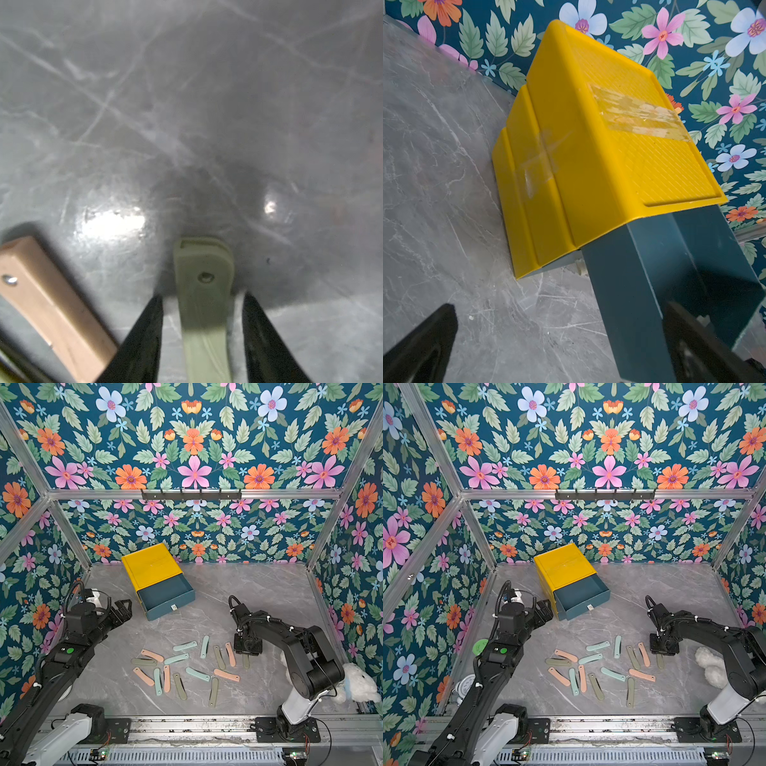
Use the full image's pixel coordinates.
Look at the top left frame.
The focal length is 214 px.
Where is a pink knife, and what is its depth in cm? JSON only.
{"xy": [46, 298], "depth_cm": 8.3}
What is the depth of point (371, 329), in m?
0.099
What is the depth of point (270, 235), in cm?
8.1
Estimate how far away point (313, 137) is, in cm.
6.7
